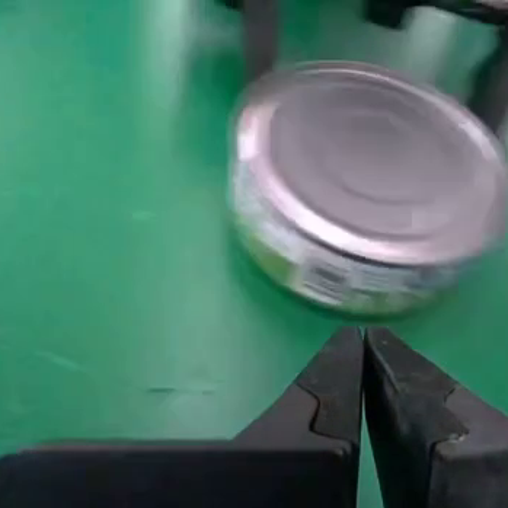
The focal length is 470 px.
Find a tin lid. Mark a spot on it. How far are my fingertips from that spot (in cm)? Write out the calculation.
Where the fingertips would meet: at (366, 349), depth: about 11.0 cm
Tin lid: at (374, 162), depth: about 12.7 cm
Forward = object depth - fingertip depth = 12.7 - 11.0 = 1.7 cm
Right of the fingertips: about 0.4 cm
Down from the fingertips: about -4.7 cm
Distance = sqrt(forward^2 + right^2 + down^2) = sqrt(1.7^2 + 0.4^2 + (-4.7)^2) = 5.0 cm
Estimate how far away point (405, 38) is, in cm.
25.2
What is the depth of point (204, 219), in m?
0.155
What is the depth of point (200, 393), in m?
0.122
